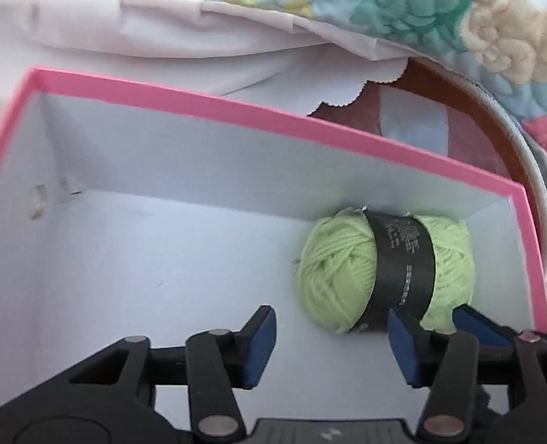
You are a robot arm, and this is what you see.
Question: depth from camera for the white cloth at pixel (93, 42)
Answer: 18.0 centimeters.

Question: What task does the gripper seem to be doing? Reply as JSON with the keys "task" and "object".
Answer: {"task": "picking up an object or putting it down", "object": "ball of yarn"}

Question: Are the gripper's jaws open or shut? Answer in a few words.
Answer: They are open.

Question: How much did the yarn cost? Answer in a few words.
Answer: Can't tell from the photo.

